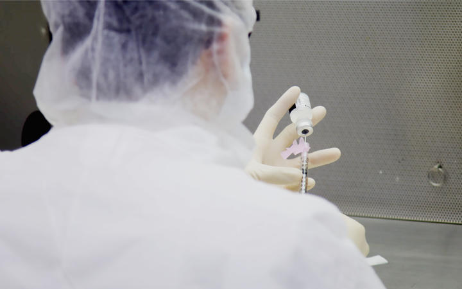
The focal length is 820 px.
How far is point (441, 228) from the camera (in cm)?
114.9
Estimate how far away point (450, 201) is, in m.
1.16
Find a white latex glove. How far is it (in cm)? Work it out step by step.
Location: (274, 146)
Edge pixels: (280, 185), (291, 87)
Size in the image = sqrt((291 - 280)^2 + (185 - 87)^2) = 99 px
Physical size: about 11.5 cm
Depth = focal length * physical size / size in the image = 820 * 11.5 / 99 = 95.3 cm
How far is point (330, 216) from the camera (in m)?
0.66
